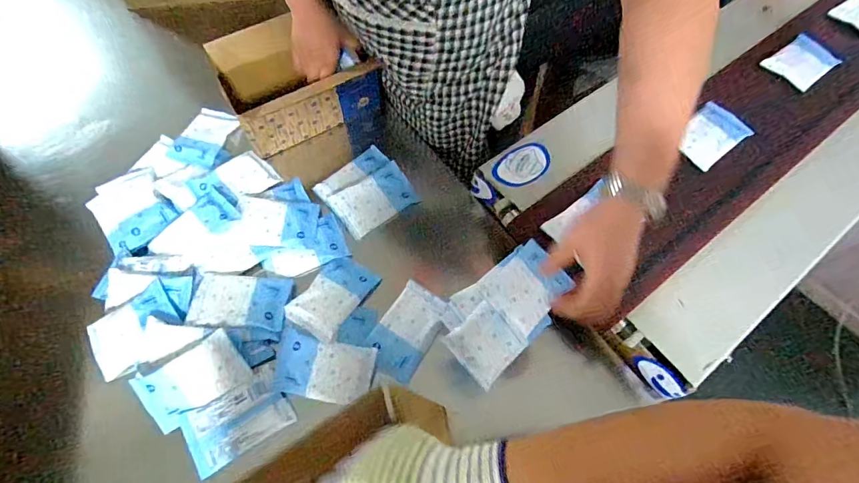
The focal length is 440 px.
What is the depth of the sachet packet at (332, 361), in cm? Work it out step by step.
Edges: (276, 355), (372, 382)
Real size ≈ 14.0 cm
Apparent size = √((372 - 276)² + (382 - 355)²) = 100 px
Distance = focal length × real size / apparent size = 440 × 14.0 / 100 = 61.6 cm
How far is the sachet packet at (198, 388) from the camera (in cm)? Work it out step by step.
Edges: (145, 409), (238, 350)
Real size ≈ 14.9 cm
Apparent size = √((238 - 145)² + (409 - 350)²) = 110 px
Distance = focal length × real size / apparent size = 440 × 14.9 / 110 = 59.6 cm
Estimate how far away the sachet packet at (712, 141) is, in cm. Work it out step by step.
Edges: (733, 113), (689, 160)
Real size ≈ 10.7 cm
Apparent size = √((733 - 689)² + (160 - 113)²) = 64 px
Distance = focal length × real size / apparent size = 440 × 10.7 / 64 = 73.6 cm
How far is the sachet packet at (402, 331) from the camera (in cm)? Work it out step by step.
Edges: (430, 291), (380, 375)
Real size ≈ 14.2 cm
Apparent size = √((430 - 380)² + (375 - 291)²) = 98 px
Distance = focal length × real size / apparent size = 440 × 14.2 / 98 = 63.8 cm
